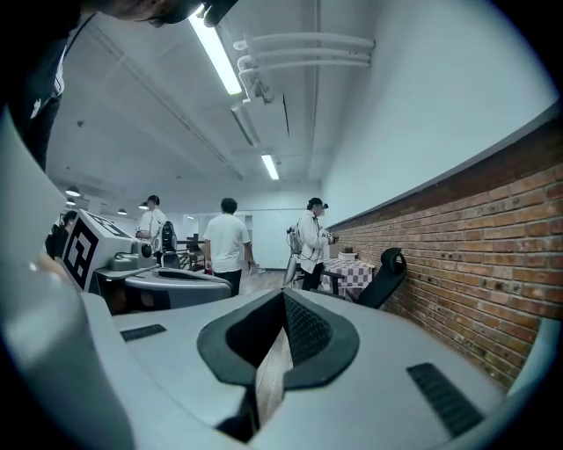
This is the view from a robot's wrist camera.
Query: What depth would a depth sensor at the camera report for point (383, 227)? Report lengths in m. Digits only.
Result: 1.26
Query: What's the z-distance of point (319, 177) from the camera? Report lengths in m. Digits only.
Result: 4.31
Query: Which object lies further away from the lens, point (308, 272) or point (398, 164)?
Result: point (308, 272)
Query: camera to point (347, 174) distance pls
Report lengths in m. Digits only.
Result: 1.95
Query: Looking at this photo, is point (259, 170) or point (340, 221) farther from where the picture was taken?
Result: point (259, 170)
